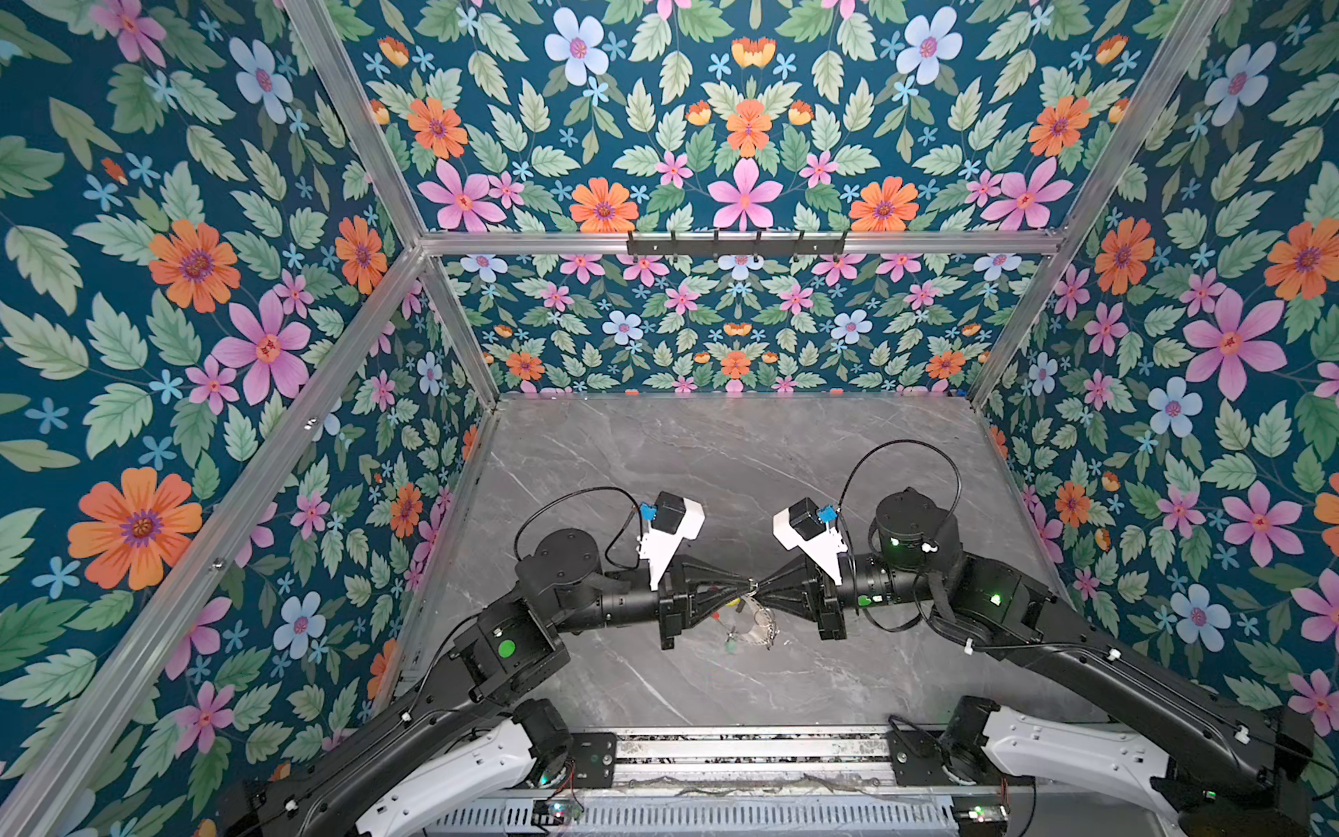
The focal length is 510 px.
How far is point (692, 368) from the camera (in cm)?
121.3
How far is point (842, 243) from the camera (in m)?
0.93
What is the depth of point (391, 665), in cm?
89.5
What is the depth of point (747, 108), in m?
0.79
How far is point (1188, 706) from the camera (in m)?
0.42
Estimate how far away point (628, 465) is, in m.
1.10
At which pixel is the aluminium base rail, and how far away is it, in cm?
(814, 782), 74.3 cm
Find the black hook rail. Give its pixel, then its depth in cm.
(714, 245), 93.9 cm
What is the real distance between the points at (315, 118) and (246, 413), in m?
0.44
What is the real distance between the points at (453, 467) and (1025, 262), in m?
1.26
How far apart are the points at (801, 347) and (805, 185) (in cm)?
36.8
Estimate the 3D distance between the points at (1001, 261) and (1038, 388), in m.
0.27
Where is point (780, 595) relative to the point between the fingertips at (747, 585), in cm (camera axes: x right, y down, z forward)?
4.1, 2.1, 3.4
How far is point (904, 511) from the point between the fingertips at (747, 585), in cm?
18.3
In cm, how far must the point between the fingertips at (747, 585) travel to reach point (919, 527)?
19.0
